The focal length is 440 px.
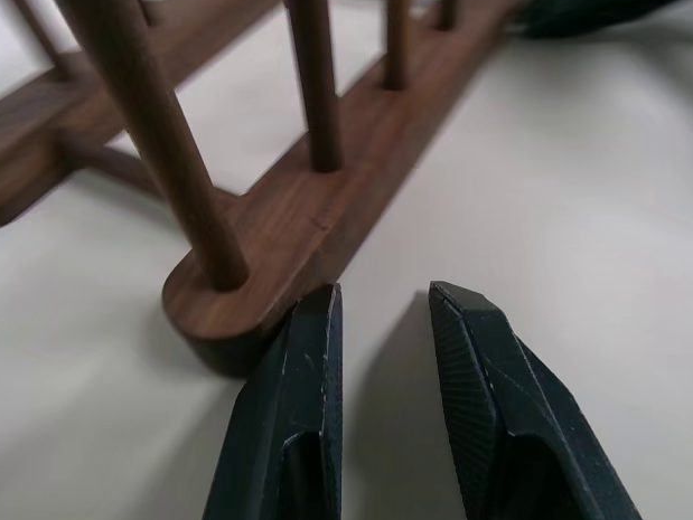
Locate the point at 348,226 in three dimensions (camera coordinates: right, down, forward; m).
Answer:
(0.001, -0.008, 0.107)

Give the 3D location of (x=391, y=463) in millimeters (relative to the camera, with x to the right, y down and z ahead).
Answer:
(9, 40, 85)

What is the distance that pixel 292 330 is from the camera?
0.078 metres

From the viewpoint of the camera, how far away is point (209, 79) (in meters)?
0.176

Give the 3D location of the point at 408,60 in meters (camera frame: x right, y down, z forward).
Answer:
(0.018, -0.058, 0.127)

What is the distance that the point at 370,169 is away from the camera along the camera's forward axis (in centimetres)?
11.0

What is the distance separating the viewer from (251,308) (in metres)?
0.085

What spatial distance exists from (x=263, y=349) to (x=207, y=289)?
1.7cm

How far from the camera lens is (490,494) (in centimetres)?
6.4

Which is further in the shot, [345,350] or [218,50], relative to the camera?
[218,50]

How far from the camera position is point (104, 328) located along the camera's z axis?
110 mm

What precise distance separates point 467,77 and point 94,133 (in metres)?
0.127

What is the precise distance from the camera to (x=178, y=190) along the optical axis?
0.071 m

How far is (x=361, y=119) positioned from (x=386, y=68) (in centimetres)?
1.9

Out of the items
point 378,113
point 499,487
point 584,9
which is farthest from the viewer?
point 584,9

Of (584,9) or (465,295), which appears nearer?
(465,295)

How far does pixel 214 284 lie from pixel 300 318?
1.9 cm

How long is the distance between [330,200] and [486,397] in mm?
58

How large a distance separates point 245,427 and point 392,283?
0.062 meters

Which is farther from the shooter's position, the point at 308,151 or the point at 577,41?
the point at 577,41

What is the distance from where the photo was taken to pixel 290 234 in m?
0.098

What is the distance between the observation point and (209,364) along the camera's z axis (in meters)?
0.096

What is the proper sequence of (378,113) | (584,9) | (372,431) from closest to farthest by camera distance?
(372,431) < (378,113) < (584,9)
